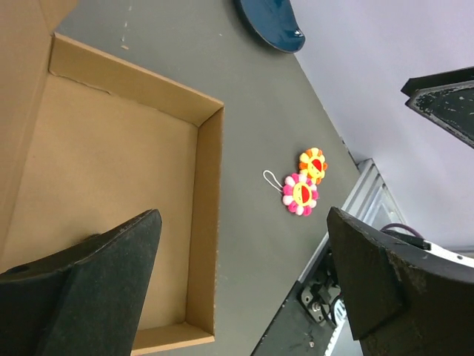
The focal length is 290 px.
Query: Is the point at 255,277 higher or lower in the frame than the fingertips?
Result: Lower
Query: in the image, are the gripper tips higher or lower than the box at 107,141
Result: Lower
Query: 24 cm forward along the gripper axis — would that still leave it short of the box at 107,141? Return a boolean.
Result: False
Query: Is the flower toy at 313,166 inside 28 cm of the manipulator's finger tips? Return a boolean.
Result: False
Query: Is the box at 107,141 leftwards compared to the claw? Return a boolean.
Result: True
